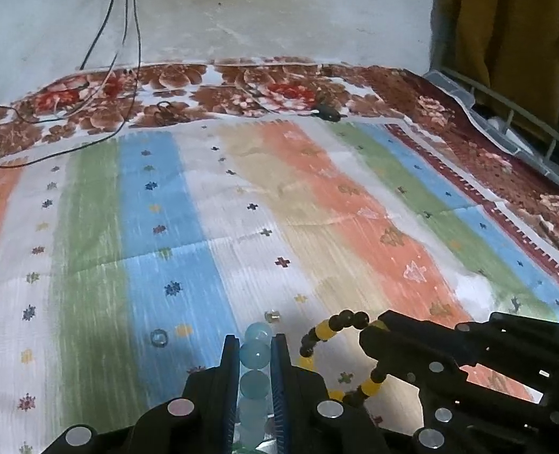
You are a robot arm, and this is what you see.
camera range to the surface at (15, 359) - 25 cm.
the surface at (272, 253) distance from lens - 44 cm.
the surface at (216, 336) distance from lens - 34 cm.
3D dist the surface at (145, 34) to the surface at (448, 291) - 101 cm.
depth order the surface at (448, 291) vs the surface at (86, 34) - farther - The surface at (86, 34).
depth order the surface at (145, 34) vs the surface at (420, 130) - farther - The surface at (420, 130).
